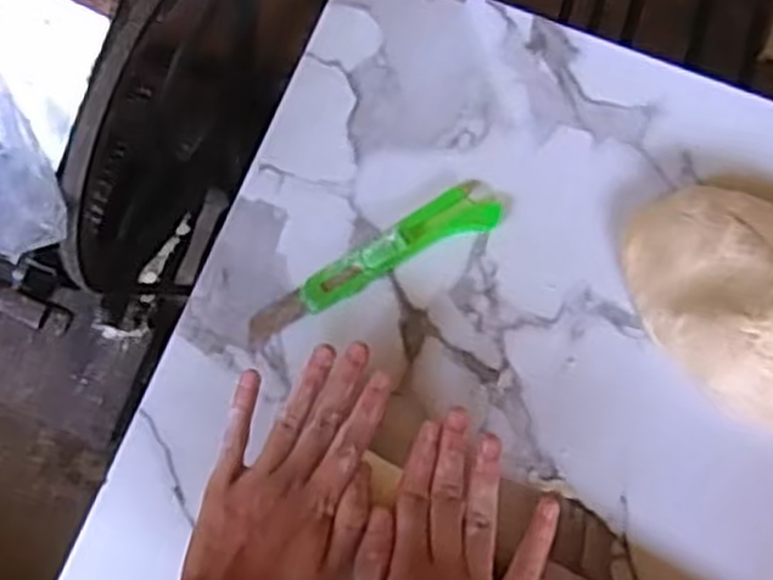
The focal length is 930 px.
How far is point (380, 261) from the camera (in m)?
0.60
